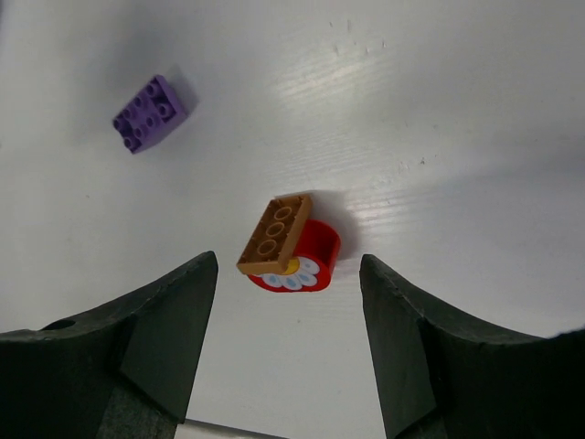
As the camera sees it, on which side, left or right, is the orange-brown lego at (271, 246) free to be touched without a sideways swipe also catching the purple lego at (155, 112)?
right
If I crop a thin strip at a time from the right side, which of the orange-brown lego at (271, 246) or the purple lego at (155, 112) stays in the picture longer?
the purple lego
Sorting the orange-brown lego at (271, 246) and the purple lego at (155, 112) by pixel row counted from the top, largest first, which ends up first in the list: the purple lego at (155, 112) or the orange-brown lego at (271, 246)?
the orange-brown lego
